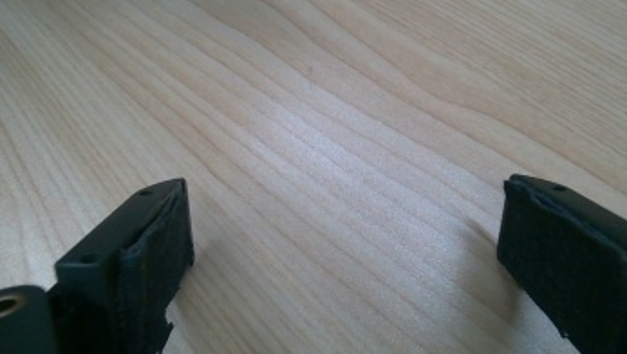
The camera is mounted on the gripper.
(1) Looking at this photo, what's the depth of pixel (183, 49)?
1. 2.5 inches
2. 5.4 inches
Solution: 2.
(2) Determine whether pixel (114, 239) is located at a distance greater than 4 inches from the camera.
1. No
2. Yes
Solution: 1.
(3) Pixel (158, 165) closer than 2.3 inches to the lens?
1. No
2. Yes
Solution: 1.
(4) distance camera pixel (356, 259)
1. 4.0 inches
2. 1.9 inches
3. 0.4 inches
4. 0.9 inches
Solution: 1.
